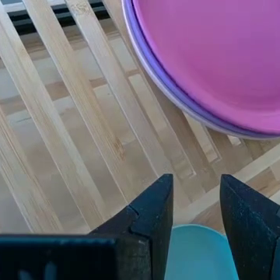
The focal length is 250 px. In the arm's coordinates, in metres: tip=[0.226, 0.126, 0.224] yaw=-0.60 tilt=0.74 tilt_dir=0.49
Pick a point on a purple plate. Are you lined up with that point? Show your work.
Purple plate: at (187, 101)
Spot straight below the gripper: (152, 197)
Gap right in the image ~ 0.011 m
Gap up in the image ~ 0.058 m
Image right, in the arm's axes = (cos(yaw), sin(yaw)) = (cos(-0.60), sin(-0.60)) = (0.825, -0.565)
Image up, in the arm's axes = (-sin(yaw), cos(yaw)) = (0.565, 0.825)
Move = gap right * image right + gap up * image up = 0.011 * (0.825, -0.565) + 0.058 * (0.565, 0.825) = (0.042, 0.042) m
New position = tip + move = (0.226, 0.126) + (0.042, 0.042) = (0.268, 0.168) m
Length of the move = sqrt(0.042**2 + 0.042**2) = 0.059 m
Lined up (within 0.02 m)? 0.059 >= 0.02, so no
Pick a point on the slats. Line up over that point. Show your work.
Slats: at (3, 140)
Spot straight below the gripper: (152, 197)
Gap right in the image ~ -0.092 m
Gap up in the image ~ 0.030 m
Image right, in the arm's axes = (cos(yaw), sin(yaw)) = (cos(-0.60), sin(-0.60)) = (0.825, -0.565)
Image up, in the arm's axes = (-sin(yaw), cos(yaw)) = (0.565, 0.825)
Move = gap right * image right + gap up * image up = -0.092 * (0.825, -0.565) + 0.030 * (0.565, 0.825) = (-0.059, 0.077) m
New position = tip + move = (0.226, 0.126) + (-0.059, 0.077) = (0.167, 0.203) m
Length of the move = sqrt((-0.059)**2 + 0.077**2) = 0.097 m
Already lined up (within 0.02 m)? 0.097 >= 0.02, so no
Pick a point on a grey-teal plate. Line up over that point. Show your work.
Grey-teal plate: at (199, 253)
Spot straight below the gripper: (152, 197)
Gap right in the image ~ 0.122 m
Gap up in the image ~ -0.062 m
Image right, in the arm's axes = (cos(yaw), sin(yaw)) = (cos(-0.60), sin(-0.60)) = (0.825, -0.565)
Image up, in the arm's axes = (-sin(yaw), cos(yaw)) = (0.565, 0.825)
Move = gap right * image right + gap up * image up = 0.122 * (0.825, -0.565) + (-0.062) * (0.565, 0.825) = (0.066, -0.120) m
New position = tip + move = (0.226, 0.126) + (0.066, -0.120) = (0.292, 0.006) m
Length of the move = sqrt(0.066**2 + (-0.120)**2) = 0.137 m
Already lined up (within 0.02 m)? 0.137 >= 0.02, so no
